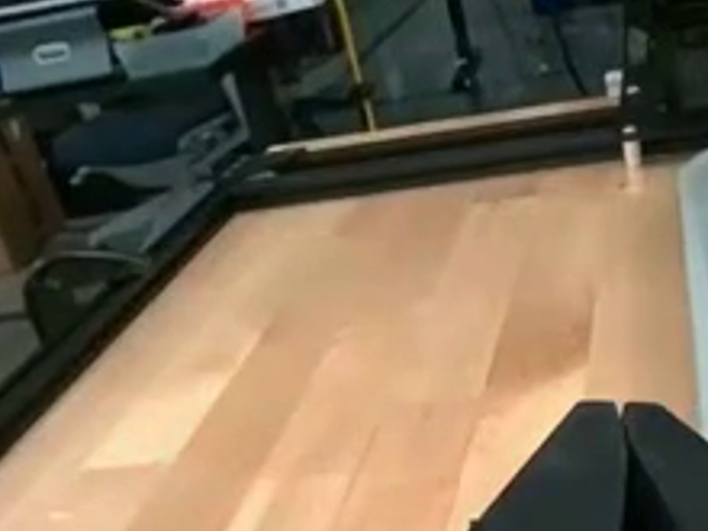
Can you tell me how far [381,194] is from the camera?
0.79 metres

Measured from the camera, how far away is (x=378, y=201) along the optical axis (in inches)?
30.53

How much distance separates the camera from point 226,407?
534 millimetres

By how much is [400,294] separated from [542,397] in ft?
0.53

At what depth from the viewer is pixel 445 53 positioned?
11.636 ft

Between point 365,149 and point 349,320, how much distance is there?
280 millimetres

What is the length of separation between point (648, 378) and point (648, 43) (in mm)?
338

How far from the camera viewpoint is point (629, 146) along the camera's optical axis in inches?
27.88

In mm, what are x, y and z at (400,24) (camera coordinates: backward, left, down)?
(-3538, -169, -815)

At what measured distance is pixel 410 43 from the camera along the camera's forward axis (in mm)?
3551

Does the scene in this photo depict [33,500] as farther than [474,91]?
No

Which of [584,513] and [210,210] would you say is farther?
[210,210]

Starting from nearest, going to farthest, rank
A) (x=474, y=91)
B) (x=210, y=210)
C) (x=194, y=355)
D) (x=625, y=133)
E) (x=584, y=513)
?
(x=584, y=513)
(x=194, y=355)
(x=625, y=133)
(x=210, y=210)
(x=474, y=91)

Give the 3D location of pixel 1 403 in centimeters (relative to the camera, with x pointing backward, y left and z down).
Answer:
(-56.8, 17.7, 7.1)

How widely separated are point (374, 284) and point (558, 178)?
176mm

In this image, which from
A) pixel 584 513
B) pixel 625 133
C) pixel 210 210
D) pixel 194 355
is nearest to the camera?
pixel 584 513

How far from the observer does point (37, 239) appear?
3.83 meters

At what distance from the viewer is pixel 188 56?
207.7cm

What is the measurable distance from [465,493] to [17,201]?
3.58 metres

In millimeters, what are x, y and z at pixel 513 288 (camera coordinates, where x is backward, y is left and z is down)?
(-579, -91, 13)

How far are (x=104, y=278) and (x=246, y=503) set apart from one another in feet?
0.93

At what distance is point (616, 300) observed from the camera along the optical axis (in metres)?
0.53

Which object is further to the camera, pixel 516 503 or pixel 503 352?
pixel 503 352
